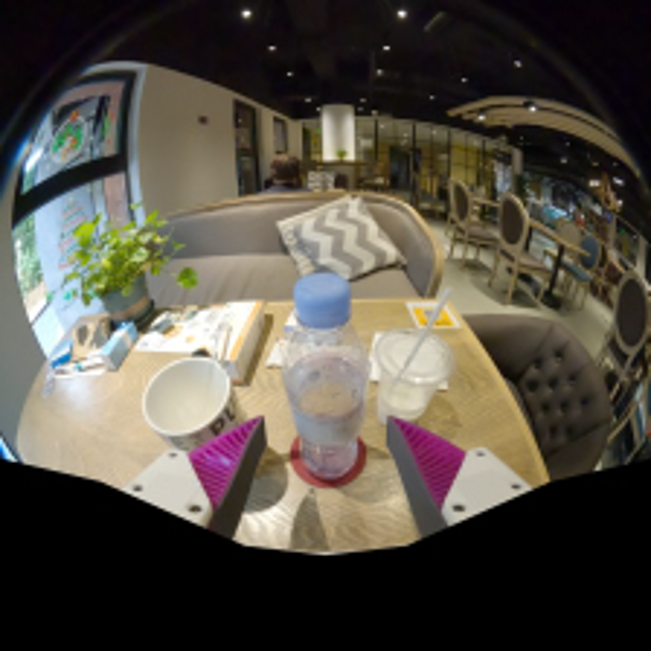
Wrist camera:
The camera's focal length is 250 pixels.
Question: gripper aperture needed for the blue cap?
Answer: Probably around 3.0 centimeters.

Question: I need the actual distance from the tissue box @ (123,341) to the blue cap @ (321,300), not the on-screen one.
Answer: approx 50.6 centimeters

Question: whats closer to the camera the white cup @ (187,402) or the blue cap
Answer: I'd say the blue cap.

